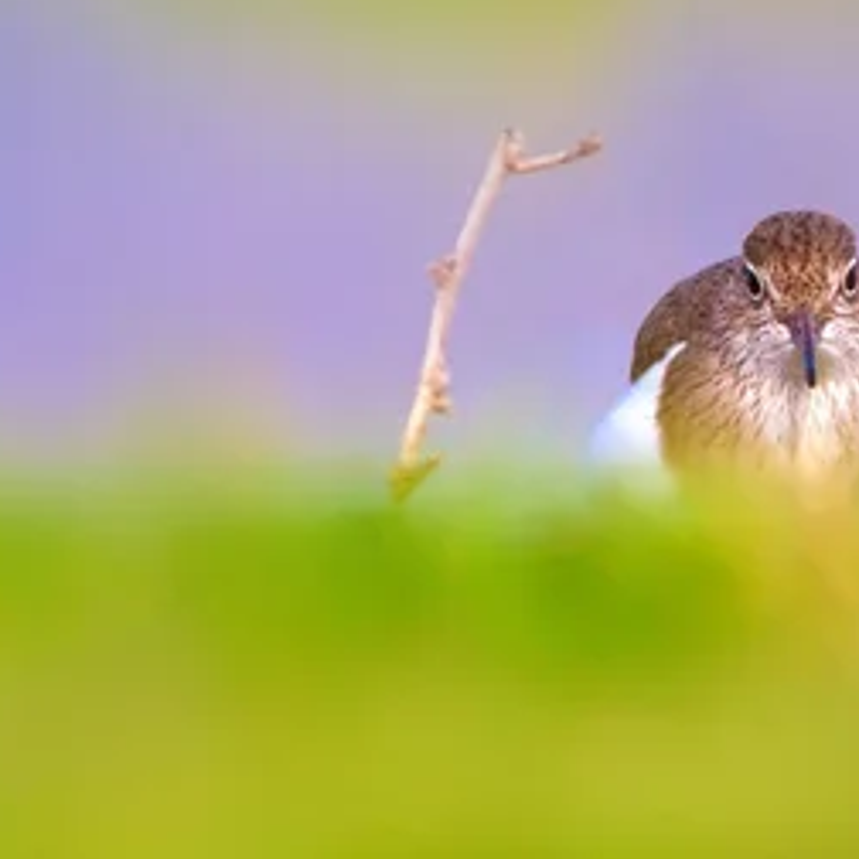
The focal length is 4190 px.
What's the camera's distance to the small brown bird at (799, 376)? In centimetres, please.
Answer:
92.6 cm
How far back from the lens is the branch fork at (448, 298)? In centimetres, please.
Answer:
69.4 cm
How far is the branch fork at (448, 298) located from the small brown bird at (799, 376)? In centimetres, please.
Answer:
23.9 cm
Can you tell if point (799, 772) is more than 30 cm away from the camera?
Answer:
yes
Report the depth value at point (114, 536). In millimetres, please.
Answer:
590 mm
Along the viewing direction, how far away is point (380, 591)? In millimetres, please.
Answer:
568 mm
